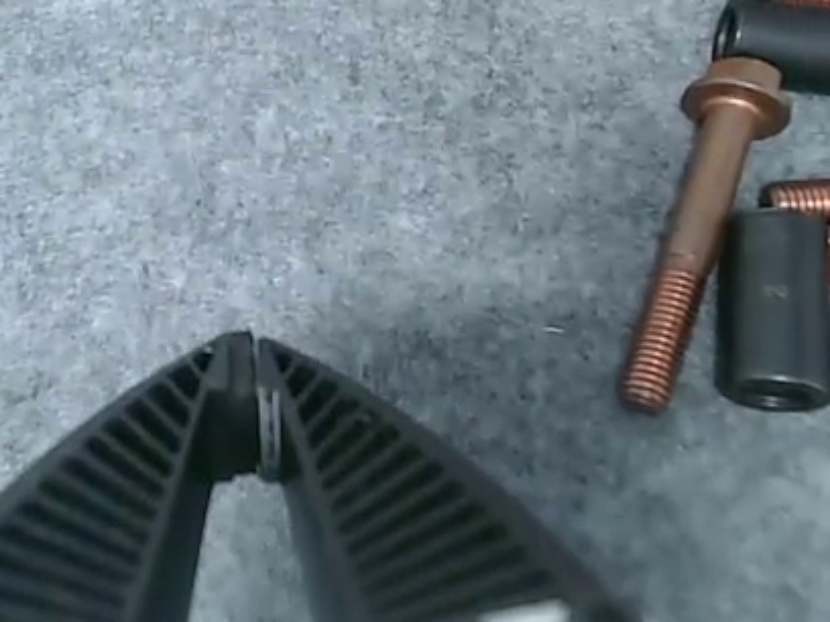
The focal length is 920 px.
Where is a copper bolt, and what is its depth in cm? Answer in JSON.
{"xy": [735, 104], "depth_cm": 18.5}
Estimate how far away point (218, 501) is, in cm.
16.9
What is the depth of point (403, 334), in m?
0.181
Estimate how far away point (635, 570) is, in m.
0.160
